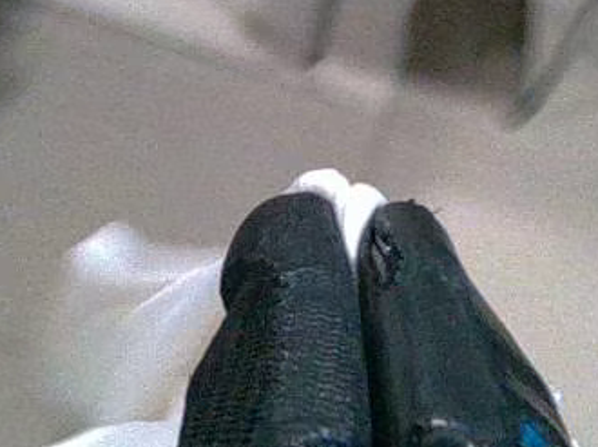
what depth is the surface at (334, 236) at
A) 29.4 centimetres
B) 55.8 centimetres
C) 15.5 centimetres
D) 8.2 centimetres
D
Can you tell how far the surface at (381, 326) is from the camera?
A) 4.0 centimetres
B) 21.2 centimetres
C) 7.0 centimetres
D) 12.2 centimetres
C
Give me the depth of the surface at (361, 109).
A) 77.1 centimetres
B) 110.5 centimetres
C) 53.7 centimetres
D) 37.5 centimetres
B
